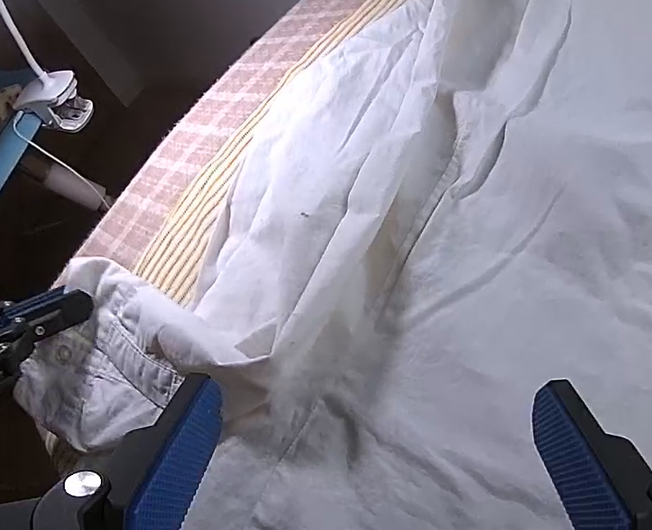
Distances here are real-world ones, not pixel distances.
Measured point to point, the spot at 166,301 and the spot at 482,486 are 17.3 cm apart.
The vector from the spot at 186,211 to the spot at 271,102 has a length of 10.4 cm.
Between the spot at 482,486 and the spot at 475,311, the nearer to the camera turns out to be the spot at 482,486.
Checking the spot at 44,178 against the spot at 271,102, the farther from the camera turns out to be the spot at 44,178.
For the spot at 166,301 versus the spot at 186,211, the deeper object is the spot at 186,211.
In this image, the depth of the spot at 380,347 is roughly 19.4 cm.
